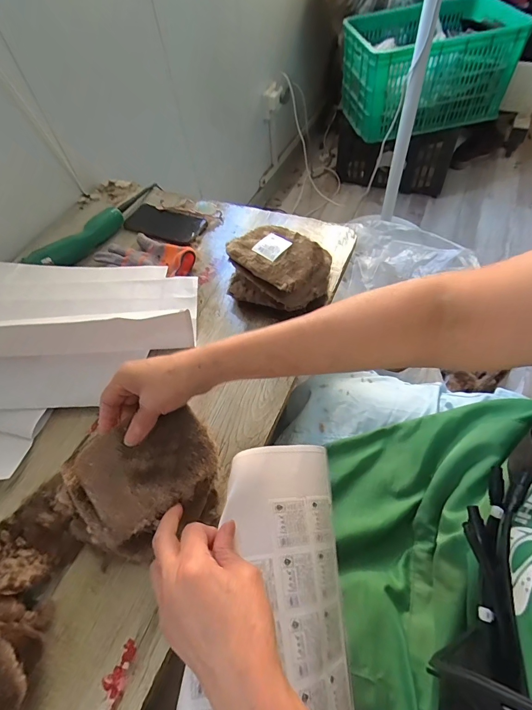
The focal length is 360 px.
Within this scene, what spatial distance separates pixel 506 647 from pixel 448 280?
10.90 inches

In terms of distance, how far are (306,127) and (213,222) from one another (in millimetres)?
1075

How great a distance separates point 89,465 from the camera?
0.344 m

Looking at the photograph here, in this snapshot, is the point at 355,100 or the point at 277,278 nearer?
the point at 277,278

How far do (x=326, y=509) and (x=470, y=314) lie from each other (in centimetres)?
23.2

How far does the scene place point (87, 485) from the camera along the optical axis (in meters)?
0.337

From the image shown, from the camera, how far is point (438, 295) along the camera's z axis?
294 mm

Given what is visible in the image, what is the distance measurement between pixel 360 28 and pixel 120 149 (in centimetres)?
103.8

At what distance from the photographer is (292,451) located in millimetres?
377

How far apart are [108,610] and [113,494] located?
0.415 feet

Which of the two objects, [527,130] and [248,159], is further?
[527,130]

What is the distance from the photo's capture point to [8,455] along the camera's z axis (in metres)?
0.452

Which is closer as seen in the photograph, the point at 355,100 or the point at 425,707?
the point at 425,707

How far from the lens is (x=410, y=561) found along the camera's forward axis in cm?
38.6

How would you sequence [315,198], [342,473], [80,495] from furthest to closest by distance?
[315,198], [342,473], [80,495]

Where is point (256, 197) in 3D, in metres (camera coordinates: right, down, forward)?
(-0.045, -0.709, 1.614)

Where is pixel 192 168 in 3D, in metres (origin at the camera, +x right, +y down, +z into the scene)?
(-0.279, -0.705, 1.358)

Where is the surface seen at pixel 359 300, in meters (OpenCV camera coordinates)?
(0.084, -0.049, 0.321)

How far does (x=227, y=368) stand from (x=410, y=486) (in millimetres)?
265

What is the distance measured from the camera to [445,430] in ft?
1.408

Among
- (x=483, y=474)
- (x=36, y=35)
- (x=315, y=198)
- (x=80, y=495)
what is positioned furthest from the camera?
(x=315, y=198)

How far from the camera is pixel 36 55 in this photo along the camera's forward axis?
1056mm

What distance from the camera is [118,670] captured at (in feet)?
1.064
